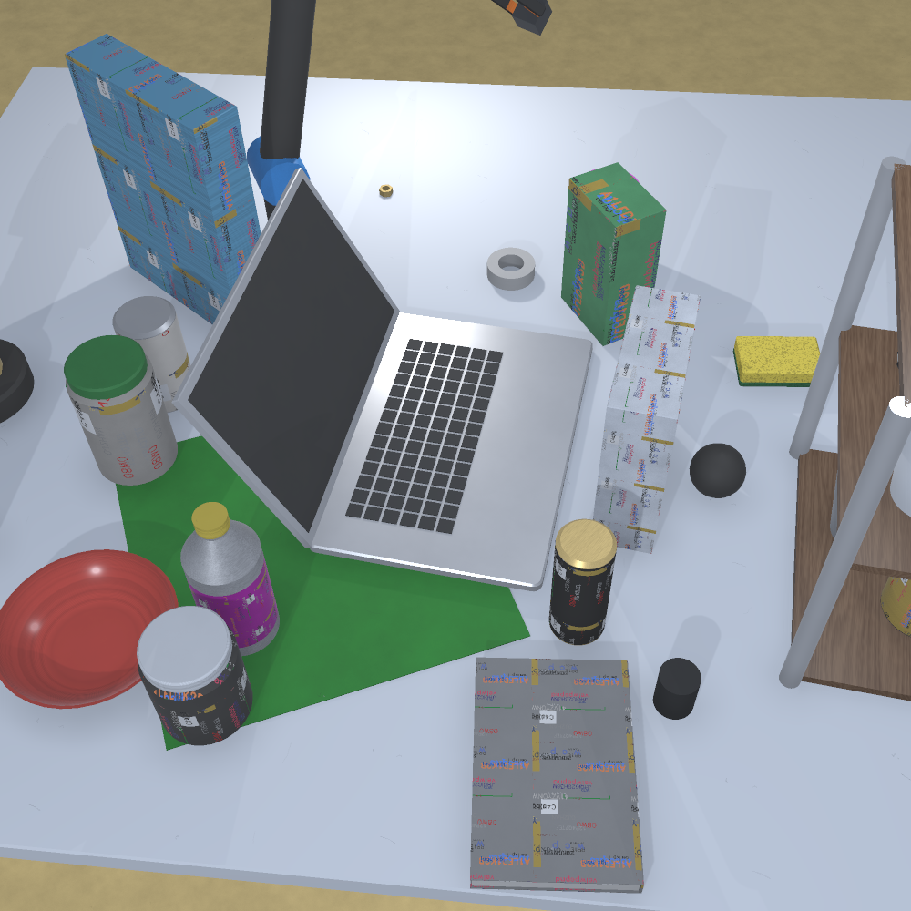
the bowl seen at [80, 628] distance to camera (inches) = 42
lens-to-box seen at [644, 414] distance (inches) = 38
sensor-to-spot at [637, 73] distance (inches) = 129
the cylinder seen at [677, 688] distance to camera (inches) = 38
